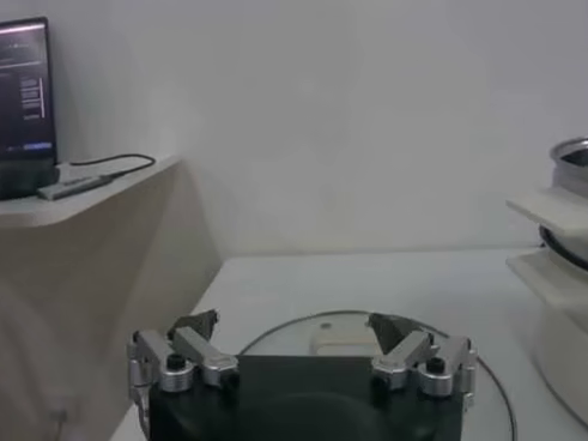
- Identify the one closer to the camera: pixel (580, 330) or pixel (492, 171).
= pixel (580, 330)
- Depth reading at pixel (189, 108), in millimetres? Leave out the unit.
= 688
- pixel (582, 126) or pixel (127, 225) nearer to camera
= pixel (582, 126)
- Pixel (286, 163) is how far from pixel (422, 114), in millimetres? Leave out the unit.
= 236
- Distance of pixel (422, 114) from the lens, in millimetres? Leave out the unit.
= 642
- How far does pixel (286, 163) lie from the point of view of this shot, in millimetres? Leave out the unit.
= 692
